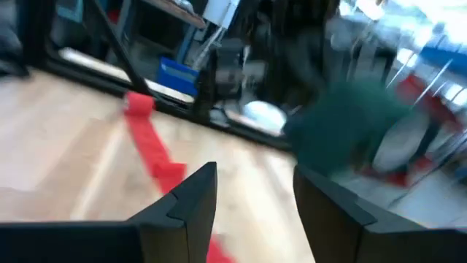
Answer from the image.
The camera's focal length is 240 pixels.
How far forward along the gripper's axis does the dark green textured fabric roll at (351, 102) sit relative to the gripper's fingertips? Use metres.

approximately 0.06 m

How much left-right adjustment before the fingers are lined up with the dark green textured fabric roll at (351, 102)? Use metres.

right 0.07 m

